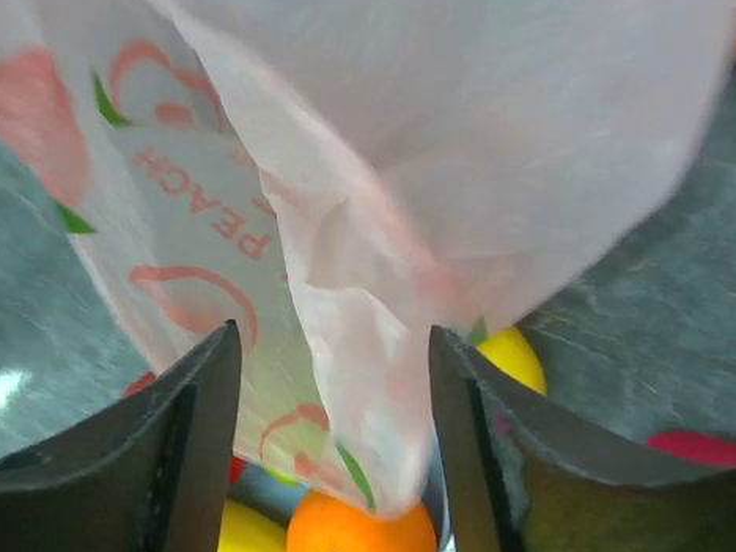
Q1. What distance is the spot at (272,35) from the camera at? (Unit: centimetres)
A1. 24.6 centimetres

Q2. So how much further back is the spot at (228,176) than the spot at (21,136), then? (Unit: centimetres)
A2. 8.7 centimetres

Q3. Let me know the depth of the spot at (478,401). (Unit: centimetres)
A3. 10.1 centimetres

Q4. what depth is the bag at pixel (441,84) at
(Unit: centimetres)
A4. 26.7 centimetres

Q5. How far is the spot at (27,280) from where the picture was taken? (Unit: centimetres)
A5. 44.7 centimetres

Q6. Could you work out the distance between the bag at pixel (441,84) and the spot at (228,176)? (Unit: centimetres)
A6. 13.0 centimetres

